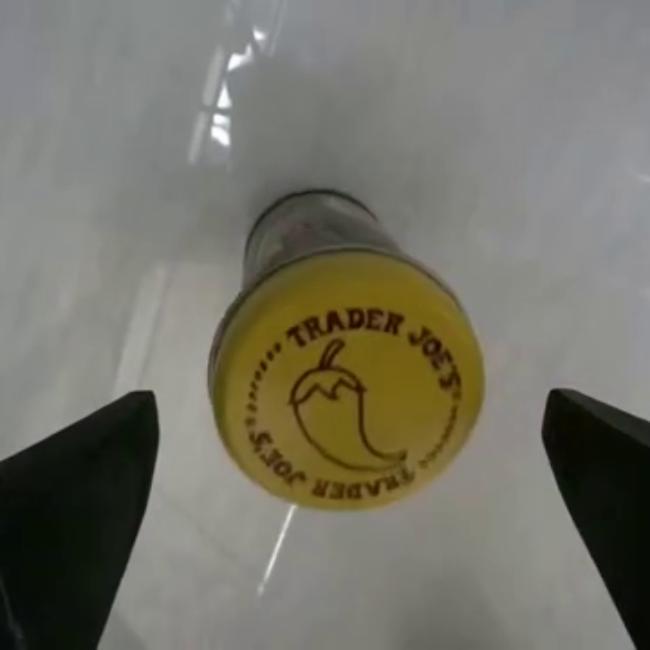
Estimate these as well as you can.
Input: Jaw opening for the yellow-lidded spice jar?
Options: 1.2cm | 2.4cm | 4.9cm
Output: 4.9cm
